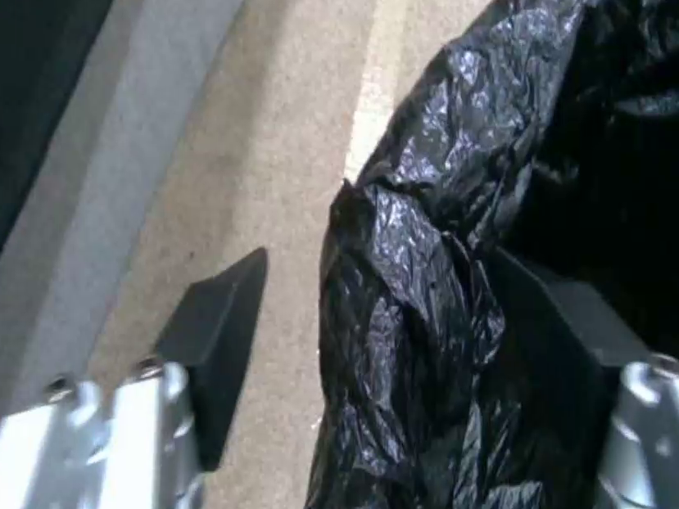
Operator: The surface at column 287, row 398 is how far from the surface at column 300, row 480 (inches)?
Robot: 2.2 in
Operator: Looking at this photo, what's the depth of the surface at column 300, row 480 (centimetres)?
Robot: 34.3 cm
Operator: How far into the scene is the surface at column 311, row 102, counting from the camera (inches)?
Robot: 18.8 in
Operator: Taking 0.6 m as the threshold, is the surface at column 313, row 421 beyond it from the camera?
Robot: no
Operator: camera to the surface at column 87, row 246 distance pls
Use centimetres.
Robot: 35.7 cm
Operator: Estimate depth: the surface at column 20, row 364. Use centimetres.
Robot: 31.3 cm
